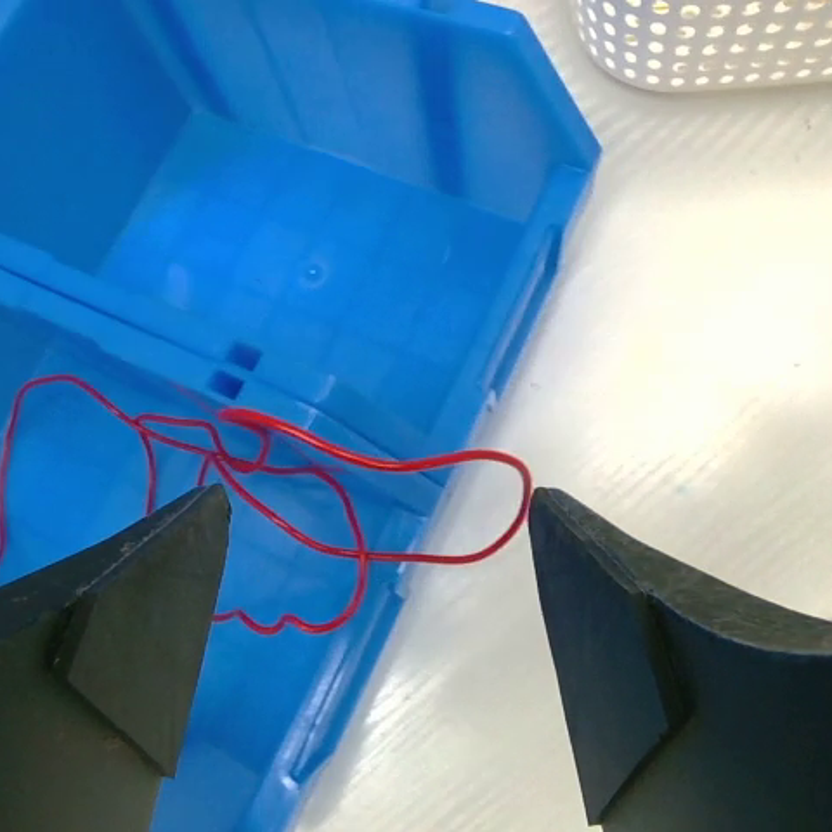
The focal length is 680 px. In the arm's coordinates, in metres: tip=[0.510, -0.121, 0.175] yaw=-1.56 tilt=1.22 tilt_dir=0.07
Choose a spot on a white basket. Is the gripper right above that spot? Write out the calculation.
White basket: at (659, 44)
Where the gripper would land: (453, 573)
Error right in the picture: about 0.102 m
Error up in the picture: about 0.215 m
Picture right, in the arm's axes = (cos(yaw), sin(yaw)) = (cos(-1.56), sin(-1.56)) = (0.011, -1.000)
Picture up, in the arm's axes = (-sin(yaw), cos(yaw)) = (1.000, 0.011)
Move = error right * picture right + error up * picture up = 0.102 * (0.011, -1.000) + 0.215 * (1.000, 0.011) = (0.216, -0.100) m
New position = tip + move = (0.510, -0.121) + (0.216, -0.100) = (0.726, -0.221) m
Distance to move = sqrt(0.216^2 + (-0.100)^2) = 0.238 m
Lined up (within 0.02 m)? 0.238 >= 0.02, so no
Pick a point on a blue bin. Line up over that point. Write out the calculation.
Blue bin: at (292, 208)
Where the gripper would land: (453, 573)
Error right in the picture: about -0.075 m
Error up in the picture: about 0.183 m
Picture right, in the arm's axes = (cos(yaw), sin(yaw)) = (cos(-1.56), sin(-1.56)) = (0.011, -1.000)
Picture up, in the arm's axes = (-sin(yaw), cos(yaw)) = (1.000, 0.011)
Move = error right * picture right + error up * picture up = -0.075 * (0.011, -1.000) + 0.183 * (1.000, 0.011) = (0.182, 0.077) m
New position = tip + move = (0.510, -0.121) + (0.182, 0.077) = (0.692, -0.044) m
Distance to move = sqrt(0.182^2 + 0.077^2) = 0.198 m
Lined up before moving (within 0.02 m)? 0.198 >= 0.02, so no
